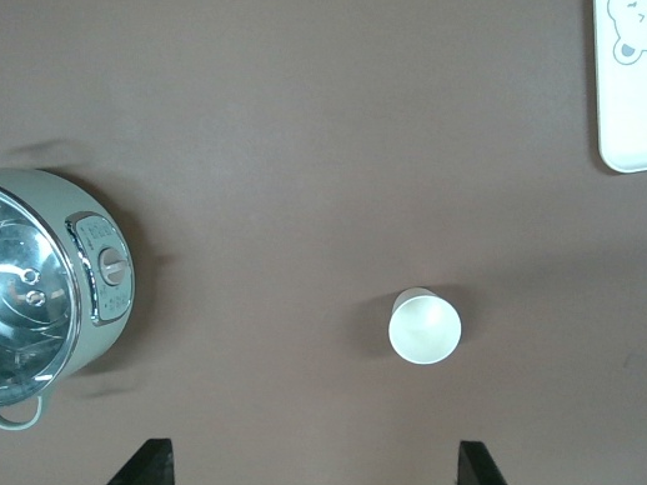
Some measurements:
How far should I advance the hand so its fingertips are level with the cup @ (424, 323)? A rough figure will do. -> That'd be 35 cm.
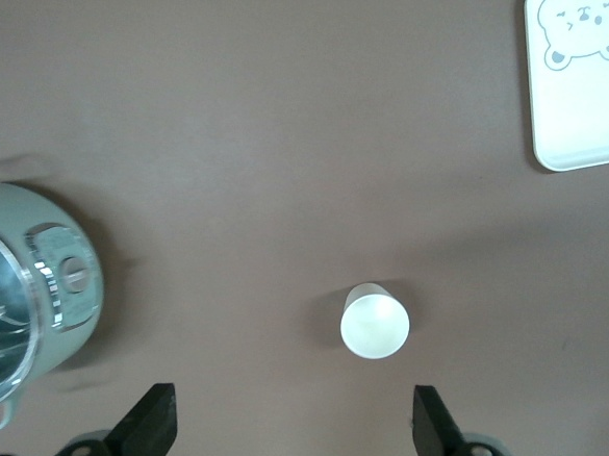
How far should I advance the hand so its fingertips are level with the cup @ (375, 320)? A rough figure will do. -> That'd be 28 cm.
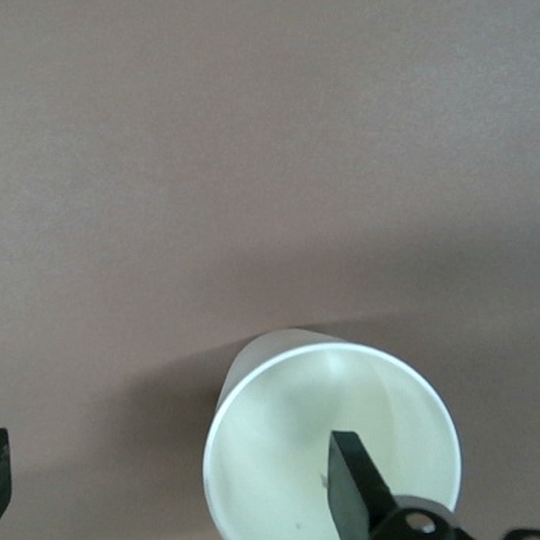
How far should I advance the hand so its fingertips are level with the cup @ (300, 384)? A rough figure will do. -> That'd be 8 cm.
